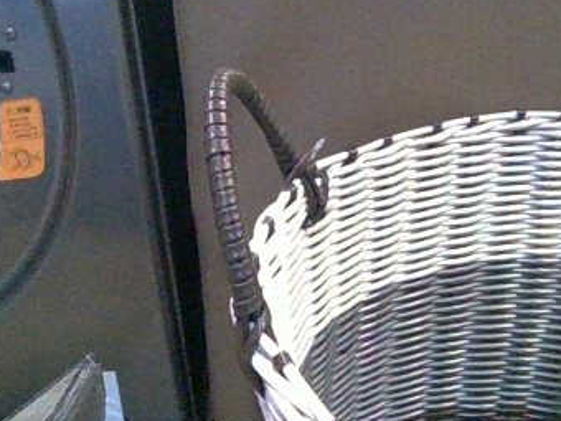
Estimate the distance from the camera to the dark handle.
a: 108 mm b: 160 mm c: 239 mm d: 356 mm
c: 239 mm
Say whether the arm needs to shift left or right to align with the dark handle.
a: left b: right
a: left
Tell the distance of the fingers tips to the woven basket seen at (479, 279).
a: 575 mm b: 340 mm
b: 340 mm
